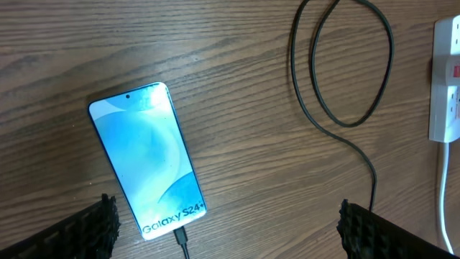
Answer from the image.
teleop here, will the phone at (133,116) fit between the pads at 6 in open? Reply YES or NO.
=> YES
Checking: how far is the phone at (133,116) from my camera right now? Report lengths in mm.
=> ~224 mm
